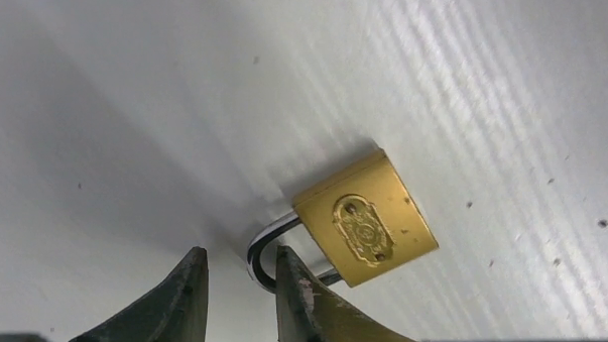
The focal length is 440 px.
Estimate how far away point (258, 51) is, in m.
0.121
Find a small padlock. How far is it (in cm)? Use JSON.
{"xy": [357, 212], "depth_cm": 13.1}
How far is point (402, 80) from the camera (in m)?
0.121
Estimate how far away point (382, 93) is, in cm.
12.3
